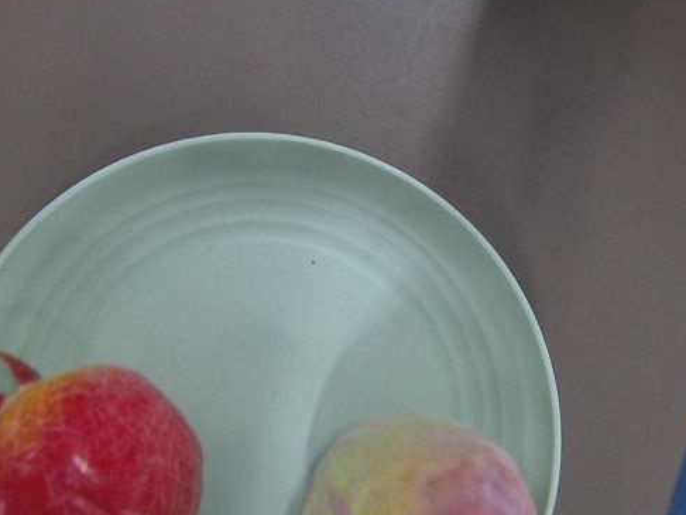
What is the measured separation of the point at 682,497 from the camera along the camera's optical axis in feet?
0.916

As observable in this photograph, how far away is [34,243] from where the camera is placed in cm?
23.9

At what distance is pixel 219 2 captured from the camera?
0.267 meters

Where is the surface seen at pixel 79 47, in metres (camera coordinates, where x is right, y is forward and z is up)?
(-0.109, 0.264, 0.087)

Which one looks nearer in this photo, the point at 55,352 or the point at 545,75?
the point at 55,352

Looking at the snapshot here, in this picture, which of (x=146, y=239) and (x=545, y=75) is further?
(x=545, y=75)

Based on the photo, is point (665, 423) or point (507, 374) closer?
point (507, 374)

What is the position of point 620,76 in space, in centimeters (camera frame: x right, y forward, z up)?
(11.9, 27.8, 7.8)

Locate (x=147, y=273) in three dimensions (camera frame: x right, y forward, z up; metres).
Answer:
(-0.078, 0.258, -0.006)

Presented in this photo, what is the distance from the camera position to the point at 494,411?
0.262 meters

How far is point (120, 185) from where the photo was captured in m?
0.242

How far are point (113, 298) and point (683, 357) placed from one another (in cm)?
23.8

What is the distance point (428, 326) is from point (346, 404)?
1.79 inches

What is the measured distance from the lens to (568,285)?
27.6 centimetres

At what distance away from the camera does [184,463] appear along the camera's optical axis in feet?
0.721

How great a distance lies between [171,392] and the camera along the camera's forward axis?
0.855 ft

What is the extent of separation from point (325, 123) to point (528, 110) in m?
0.087

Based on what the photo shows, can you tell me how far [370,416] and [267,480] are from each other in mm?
48

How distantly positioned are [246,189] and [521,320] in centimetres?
11.8

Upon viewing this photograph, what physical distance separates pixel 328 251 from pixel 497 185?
77mm

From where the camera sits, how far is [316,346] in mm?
265
